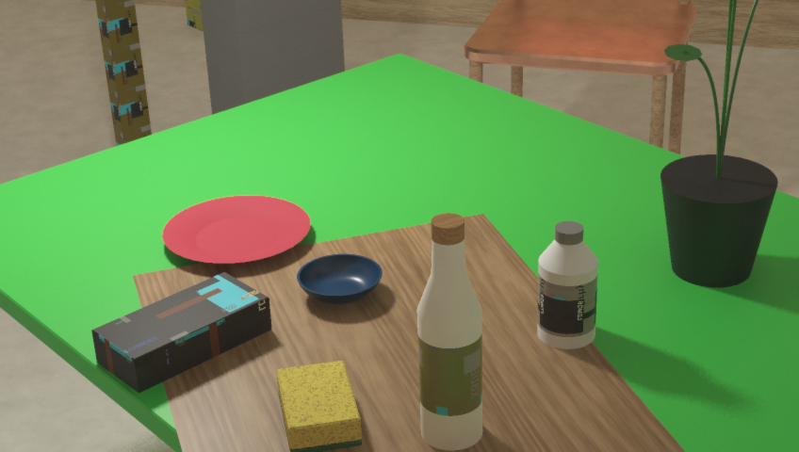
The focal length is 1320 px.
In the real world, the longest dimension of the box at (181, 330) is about 19 cm.
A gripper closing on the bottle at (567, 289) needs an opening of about 6 cm.
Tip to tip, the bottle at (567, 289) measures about 14 cm.
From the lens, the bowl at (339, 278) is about 156 cm away.
